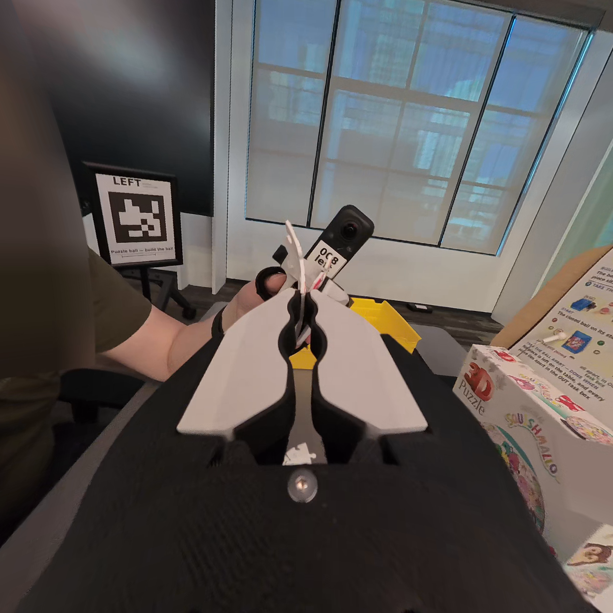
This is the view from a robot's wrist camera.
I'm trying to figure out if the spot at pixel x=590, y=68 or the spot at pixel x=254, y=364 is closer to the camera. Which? spot at pixel x=254, y=364
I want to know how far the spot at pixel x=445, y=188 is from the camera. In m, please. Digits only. 2.81
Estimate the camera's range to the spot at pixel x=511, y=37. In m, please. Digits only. 2.32
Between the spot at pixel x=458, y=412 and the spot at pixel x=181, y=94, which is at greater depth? spot at pixel x=181, y=94
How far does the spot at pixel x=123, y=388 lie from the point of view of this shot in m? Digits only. 0.58
